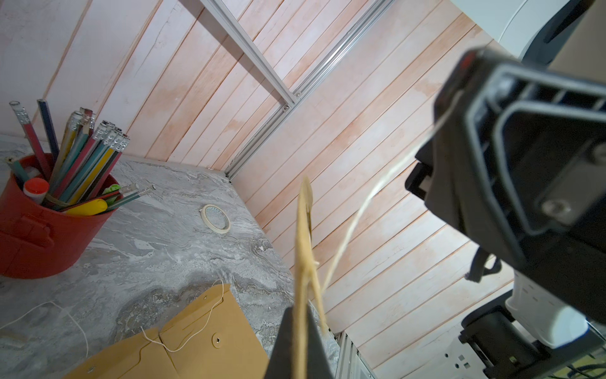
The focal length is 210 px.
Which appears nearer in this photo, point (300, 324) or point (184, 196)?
point (300, 324)

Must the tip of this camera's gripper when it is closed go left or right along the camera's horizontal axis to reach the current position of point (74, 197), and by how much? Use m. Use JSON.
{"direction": "left", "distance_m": 0.267}

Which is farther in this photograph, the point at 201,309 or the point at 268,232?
the point at 268,232

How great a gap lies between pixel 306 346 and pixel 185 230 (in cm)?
49.9

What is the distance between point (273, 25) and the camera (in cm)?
54.1

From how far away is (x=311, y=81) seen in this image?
768 millimetres

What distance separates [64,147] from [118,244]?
18.4cm

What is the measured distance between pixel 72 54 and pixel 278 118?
55.2 cm

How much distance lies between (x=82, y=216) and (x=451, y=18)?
987mm

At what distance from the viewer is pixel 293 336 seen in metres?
0.074

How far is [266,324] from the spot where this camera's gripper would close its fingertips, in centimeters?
47.2

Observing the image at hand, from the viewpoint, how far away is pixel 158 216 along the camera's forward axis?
1.512 ft

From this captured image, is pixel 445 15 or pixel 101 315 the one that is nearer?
pixel 101 315

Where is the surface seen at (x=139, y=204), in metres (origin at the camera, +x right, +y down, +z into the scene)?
(-0.330, 0.020, 0.444)

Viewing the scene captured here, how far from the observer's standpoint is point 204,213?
1.888ft

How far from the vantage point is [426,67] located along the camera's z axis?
0.681m

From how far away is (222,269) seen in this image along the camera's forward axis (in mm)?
502

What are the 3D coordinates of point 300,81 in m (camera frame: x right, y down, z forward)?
(0.008, -0.381, 0.767)

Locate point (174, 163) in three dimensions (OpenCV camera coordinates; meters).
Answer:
(-0.358, -0.082, 0.618)

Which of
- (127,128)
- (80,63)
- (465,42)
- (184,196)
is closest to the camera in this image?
(80,63)

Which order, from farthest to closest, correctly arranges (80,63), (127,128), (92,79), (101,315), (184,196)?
1. (184,196)
2. (127,128)
3. (92,79)
4. (80,63)
5. (101,315)

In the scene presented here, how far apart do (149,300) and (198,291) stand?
0.302 ft

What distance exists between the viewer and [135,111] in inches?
18.55

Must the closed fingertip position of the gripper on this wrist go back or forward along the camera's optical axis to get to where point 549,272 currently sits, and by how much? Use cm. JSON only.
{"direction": "back", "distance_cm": 1.8}

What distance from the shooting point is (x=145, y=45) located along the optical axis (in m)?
0.399

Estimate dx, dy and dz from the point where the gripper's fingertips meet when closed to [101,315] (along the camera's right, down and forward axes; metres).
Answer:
(-0.265, 0.103, 0.191)

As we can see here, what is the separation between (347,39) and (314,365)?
0.870 metres
